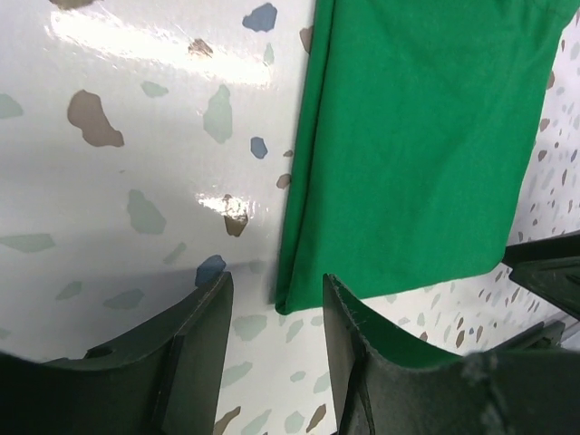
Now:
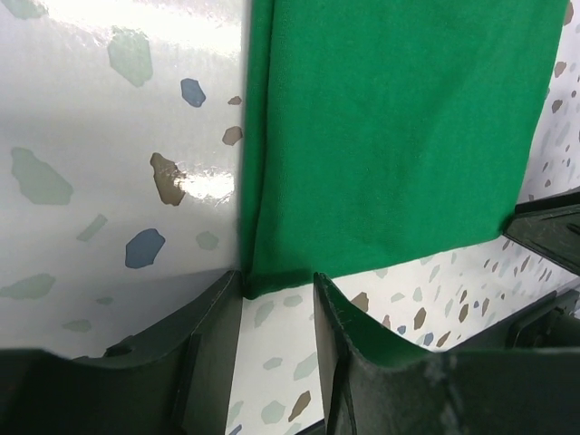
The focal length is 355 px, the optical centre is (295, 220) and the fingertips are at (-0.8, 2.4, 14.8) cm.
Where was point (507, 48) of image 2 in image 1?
[500, 112]
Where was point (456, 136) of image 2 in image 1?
[457, 183]
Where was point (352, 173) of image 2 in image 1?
[373, 213]
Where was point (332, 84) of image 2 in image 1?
[362, 140]
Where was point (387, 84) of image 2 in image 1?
[404, 140]
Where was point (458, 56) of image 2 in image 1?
[461, 119]
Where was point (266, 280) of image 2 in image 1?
[300, 299]
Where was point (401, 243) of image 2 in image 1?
[409, 272]
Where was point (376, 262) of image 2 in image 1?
[388, 288]
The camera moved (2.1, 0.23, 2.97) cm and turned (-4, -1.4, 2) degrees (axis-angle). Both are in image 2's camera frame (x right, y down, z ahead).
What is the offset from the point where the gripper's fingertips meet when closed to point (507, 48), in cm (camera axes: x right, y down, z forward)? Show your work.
In image 1: (500, 112)
Lens distortion: small
Corrected for the turn = (500, 112) rotated by (4, 1.4, -2) degrees = (513, 75)
Shift in y = 75 - 48 = 27 px
Pixels from centre = 75 - 220 = -145 px
Depth = (focal length × move down - pixels from centre × move ahead) / shift = (355 × 0.23 - (-145) × 2.97) / 27 = (81.65 - (-430.65)) / 27 = 512.3 / 27 = 19.0 cm
Right of the camera ≈ 11.5 cm
Down from the camera ≈ -9.4 cm
Offset = (right, down, depth) - fingertips = (11.5, -9.4, 19.0) - (-0.8, 2.4, 14.8) = (12.3, -11.8, 4.2) cm
Would the fingertips close on that exact spot? no
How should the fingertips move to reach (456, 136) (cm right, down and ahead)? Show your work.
In image 1: (457, 183)
Lens distortion: small
Corrected for the turn = (457, 183) rotated by (4, 1.4, -2) degrees = (467, 151)
Shift in y = 151 - 136 = 15 px
Pixels from centre = 151 - 220 = -69 px
Depth = (focal length × move down - pixels from centre × move ahead) / shift = (355 × 0.23 - (-69) × 2.97) / 15 = (81.65 - (-204.93)) / 15 = 286.58 / 15 = 19.1 cm
Right of the camera = (x - centre x) × depth / focal length = (456 - 295) × 19.1 / 355 = 8.7 cm
Down from the camera = (y - centre y) × depth / focal length = (136 - 220) × 19.1 / 355 = -4.5 cm
Offset = (right, down, depth) - fingertips = (8.7, -4.5, 19.1) - (-0.8, 2.4, 14.8) = (9.5, -6.9, 4.3) cm
Would the fingertips close on that exact spot? no
